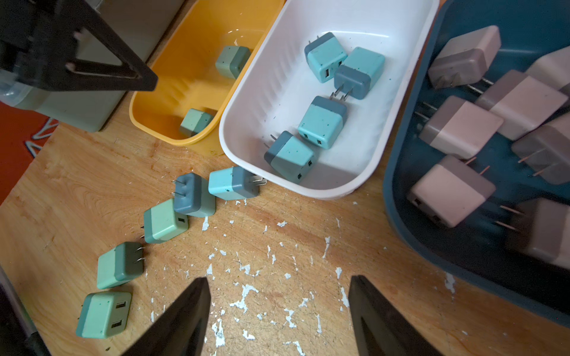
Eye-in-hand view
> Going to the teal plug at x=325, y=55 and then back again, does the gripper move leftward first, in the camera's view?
no
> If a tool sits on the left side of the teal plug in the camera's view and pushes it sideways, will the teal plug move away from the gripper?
yes
